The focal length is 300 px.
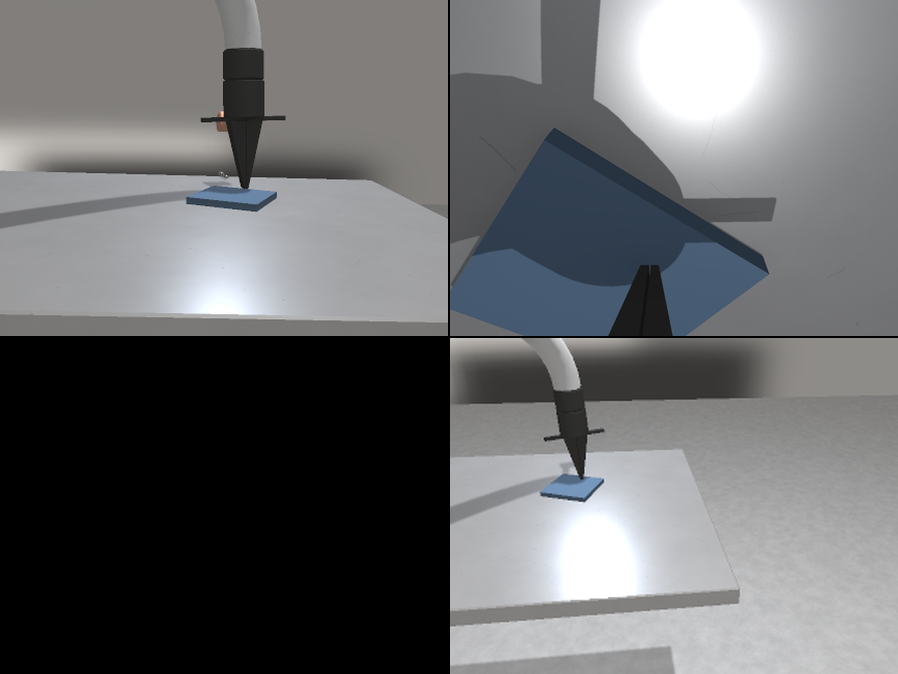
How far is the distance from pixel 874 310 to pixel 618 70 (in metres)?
0.165

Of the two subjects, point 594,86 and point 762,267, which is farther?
point 762,267

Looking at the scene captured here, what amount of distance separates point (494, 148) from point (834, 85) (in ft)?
0.364

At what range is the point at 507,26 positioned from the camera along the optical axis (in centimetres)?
8.2

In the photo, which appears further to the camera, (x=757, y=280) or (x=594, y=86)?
(x=757, y=280)

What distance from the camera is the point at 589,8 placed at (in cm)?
8.1

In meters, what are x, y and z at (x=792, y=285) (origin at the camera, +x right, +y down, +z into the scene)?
(0.055, 0.055, 0.140)

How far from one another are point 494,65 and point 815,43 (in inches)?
3.64

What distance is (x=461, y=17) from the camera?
8.1cm

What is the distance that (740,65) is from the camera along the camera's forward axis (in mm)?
89

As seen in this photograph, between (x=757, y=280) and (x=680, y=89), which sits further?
(x=757, y=280)

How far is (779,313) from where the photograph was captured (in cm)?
15.0

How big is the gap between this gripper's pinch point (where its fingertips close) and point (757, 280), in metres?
0.044

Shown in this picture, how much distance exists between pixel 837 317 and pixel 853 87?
0.120m

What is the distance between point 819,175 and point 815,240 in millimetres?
32

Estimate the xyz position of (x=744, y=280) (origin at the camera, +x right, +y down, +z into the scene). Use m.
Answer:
(0.029, 0.046, 0.123)

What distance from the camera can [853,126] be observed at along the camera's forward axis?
0.099 m

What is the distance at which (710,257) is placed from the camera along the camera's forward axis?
0.381 feet

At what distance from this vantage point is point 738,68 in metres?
0.089

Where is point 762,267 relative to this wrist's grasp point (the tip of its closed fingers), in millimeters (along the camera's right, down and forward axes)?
(44, 0, 8)

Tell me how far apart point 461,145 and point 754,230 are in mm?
110

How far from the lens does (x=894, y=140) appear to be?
0.336 feet

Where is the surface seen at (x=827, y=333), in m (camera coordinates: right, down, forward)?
(0.081, 0.088, 0.160)
